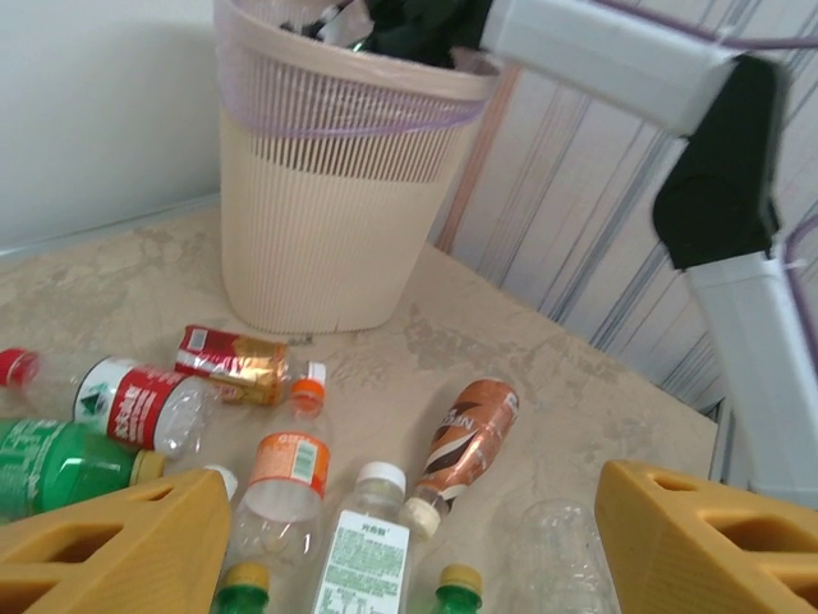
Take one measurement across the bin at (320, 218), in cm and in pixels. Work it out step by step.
Real size ≈ 22.0 cm
Edge pixels: (221, 166), (458, 166)
Apparent size = 458 - 221 = 237 px
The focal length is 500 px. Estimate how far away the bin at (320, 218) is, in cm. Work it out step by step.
Distance from the camera = focal length * real size / apparent size = 500 * 22.0 / 237 = 46.4 cm
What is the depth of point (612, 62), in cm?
35.1
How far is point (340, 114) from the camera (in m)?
0.386
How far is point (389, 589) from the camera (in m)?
0.328
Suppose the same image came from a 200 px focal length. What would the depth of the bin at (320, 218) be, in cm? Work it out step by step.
Distance from the camera = focal length * real size / apparent size = 200 * 22.0 / 237 = 18.6 cm
